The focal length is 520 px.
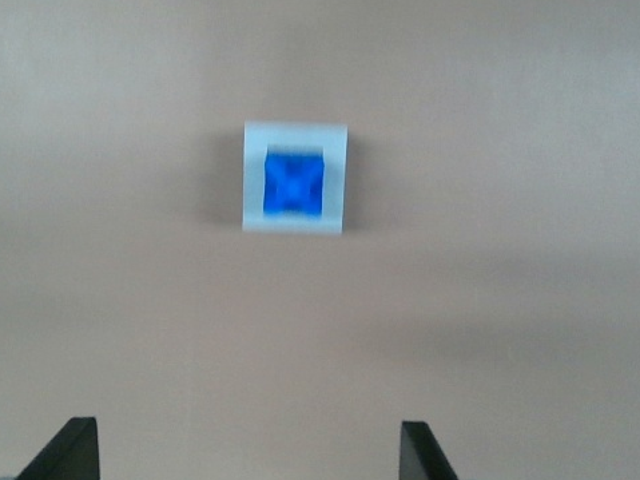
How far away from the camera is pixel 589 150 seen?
0.547 metres

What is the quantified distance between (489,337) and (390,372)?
11.6 centimetres

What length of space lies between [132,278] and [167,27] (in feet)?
0.869

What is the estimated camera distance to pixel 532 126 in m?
0.540

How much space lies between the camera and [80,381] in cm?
57.4

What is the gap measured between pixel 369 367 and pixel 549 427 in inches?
8.83

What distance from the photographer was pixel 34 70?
1.664ft

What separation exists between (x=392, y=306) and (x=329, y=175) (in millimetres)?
182

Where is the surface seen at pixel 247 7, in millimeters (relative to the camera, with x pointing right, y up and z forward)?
(-72, 230, 506)

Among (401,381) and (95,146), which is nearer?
(95,146)

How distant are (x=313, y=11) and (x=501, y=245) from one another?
12.27 inches

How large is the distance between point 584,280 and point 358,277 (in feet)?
0.808

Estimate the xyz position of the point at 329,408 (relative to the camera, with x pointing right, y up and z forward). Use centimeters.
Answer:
(1.0, -19.4, 59.2)

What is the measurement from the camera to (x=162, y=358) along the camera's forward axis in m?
0.573

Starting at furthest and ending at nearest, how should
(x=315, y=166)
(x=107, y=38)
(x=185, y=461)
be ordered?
(x=185, y=461) > (x=107, y=38) > (x=315, y=166)

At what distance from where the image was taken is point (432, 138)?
538 millimetres

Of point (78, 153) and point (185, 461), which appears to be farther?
point (185, 461)

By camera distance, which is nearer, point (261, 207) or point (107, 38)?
point (261, 207)

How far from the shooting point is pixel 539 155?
54.6 centimetres

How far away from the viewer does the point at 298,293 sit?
0.565 m

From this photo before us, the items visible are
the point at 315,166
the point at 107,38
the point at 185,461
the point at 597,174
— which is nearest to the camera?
the point at 315,166

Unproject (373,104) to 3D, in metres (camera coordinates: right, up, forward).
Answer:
(0.054, 0.138, 0.529)

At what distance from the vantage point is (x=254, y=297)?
0.563m
